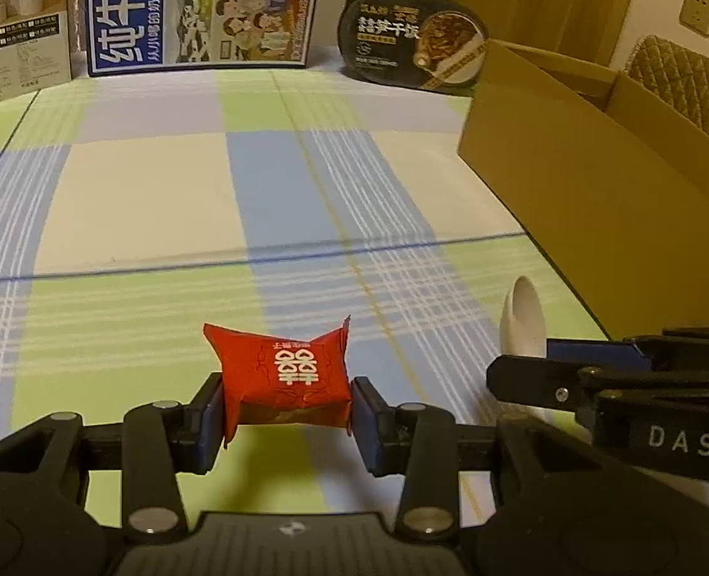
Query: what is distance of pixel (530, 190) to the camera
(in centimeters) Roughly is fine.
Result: approximately 38 cm
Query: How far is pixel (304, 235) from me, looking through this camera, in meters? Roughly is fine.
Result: approximately 0.33 m
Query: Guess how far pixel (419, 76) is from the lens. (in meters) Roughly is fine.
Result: approximately 0.57 m
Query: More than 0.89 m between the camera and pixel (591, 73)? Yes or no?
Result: no
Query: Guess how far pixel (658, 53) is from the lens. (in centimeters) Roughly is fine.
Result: approximately 72 cm
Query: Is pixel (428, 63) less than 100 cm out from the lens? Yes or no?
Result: yes
